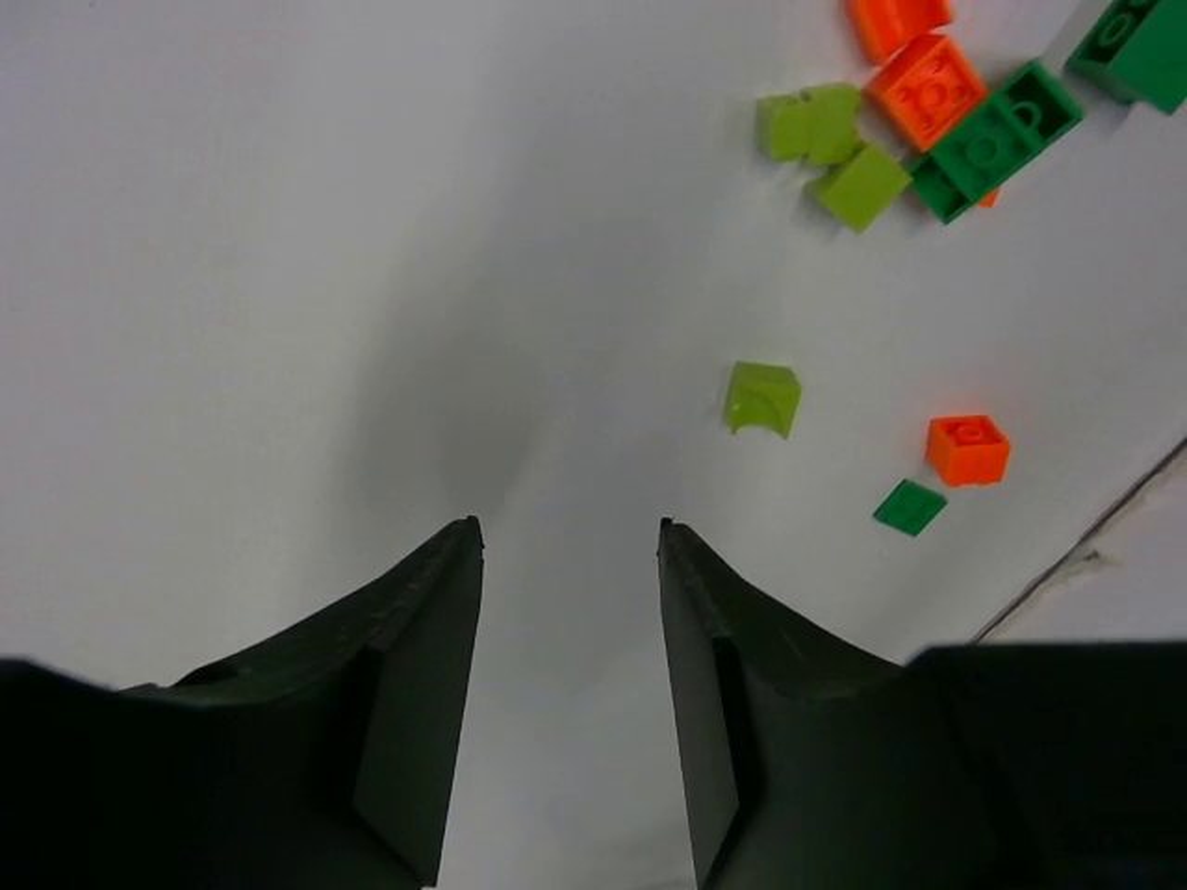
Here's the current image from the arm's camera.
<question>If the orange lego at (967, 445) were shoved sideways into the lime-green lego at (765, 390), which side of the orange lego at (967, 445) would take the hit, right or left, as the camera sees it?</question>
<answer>left</answer>
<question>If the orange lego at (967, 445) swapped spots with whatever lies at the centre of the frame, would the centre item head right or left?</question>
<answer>right</answer>
